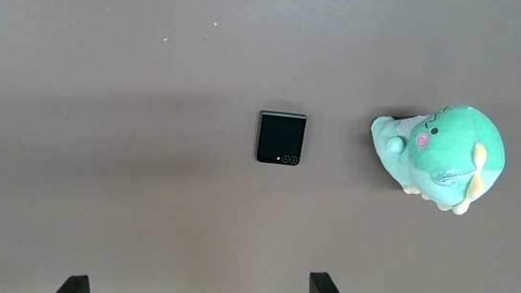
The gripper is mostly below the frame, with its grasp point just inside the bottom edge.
Q1. How far ahead of the fingertips is the plush dinosaur at x=444, y=155, measured along the gripper's pointing direction? Give it in meters. No need to be exact.
A1. 0.27 m

Q2. The gripper must shift which way to line up with the plush dinosaur at x=444, y=155, left or right?
A2. Right

